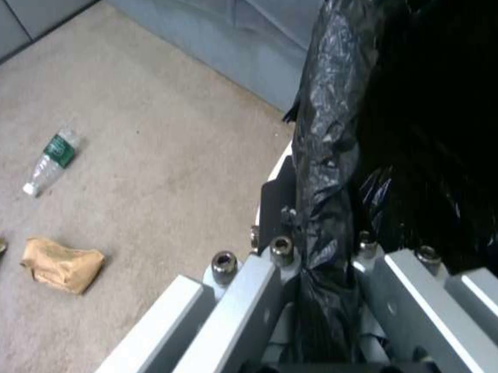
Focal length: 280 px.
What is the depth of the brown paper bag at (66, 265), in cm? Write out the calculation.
Real size ≈ 16.8 cm
Edges: (23, 254), (96, 274)
Size in pixels = √((96 - 23)² + (274 - 254)²) = 76 px
Distance = focal length × real size / size in pixels = 280 × 16.8 / 76 = 61.9 cm
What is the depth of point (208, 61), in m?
0.904
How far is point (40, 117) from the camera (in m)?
0.997
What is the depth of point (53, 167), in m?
0.789
